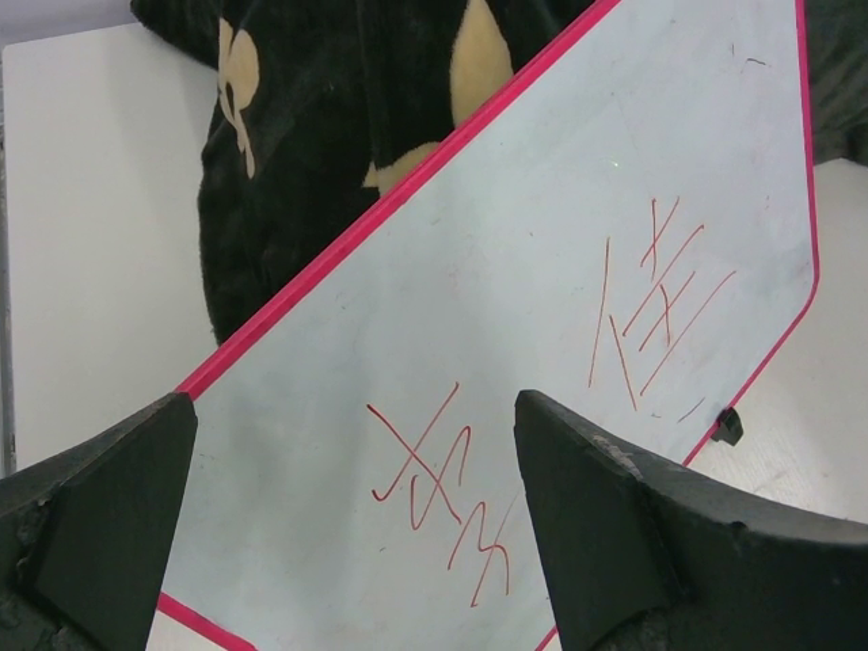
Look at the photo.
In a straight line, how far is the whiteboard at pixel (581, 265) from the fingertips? 16.7 cm
